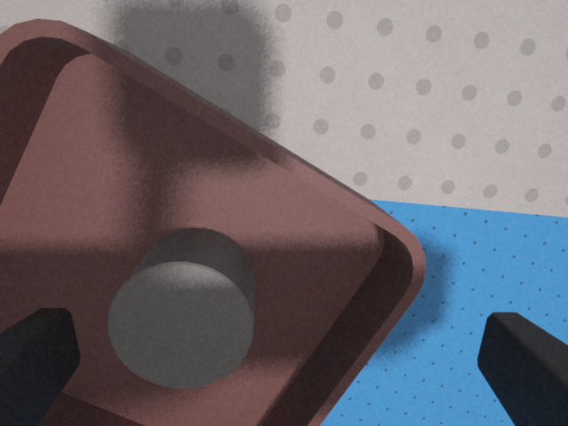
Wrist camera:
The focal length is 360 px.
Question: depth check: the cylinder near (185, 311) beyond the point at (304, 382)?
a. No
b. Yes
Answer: a

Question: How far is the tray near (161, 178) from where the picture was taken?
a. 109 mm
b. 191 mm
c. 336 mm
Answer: a

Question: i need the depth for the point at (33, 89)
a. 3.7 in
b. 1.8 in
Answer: a

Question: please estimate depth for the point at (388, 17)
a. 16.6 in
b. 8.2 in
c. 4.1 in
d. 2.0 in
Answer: c

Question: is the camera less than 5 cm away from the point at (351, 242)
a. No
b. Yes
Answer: a

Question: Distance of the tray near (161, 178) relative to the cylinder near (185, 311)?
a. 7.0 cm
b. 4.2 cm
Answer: b

